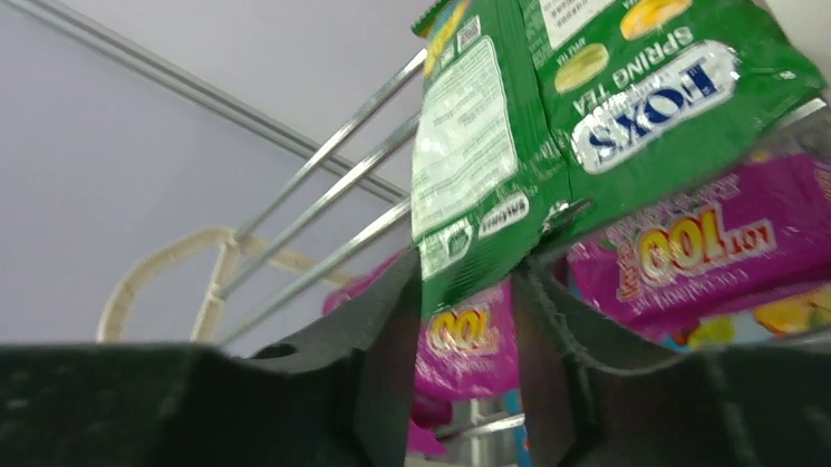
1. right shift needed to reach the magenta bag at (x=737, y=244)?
yes
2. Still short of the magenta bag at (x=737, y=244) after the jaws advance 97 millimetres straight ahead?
no
